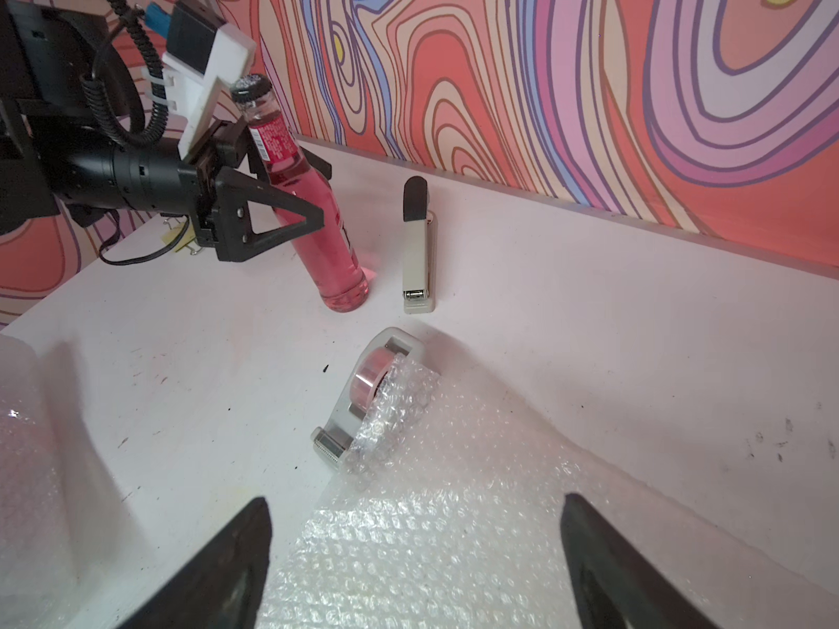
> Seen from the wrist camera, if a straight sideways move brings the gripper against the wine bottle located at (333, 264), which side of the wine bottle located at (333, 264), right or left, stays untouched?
Left.
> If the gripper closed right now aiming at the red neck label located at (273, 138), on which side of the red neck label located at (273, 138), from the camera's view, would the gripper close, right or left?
Right.
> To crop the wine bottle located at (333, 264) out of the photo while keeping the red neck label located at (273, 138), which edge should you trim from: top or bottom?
Bottom.
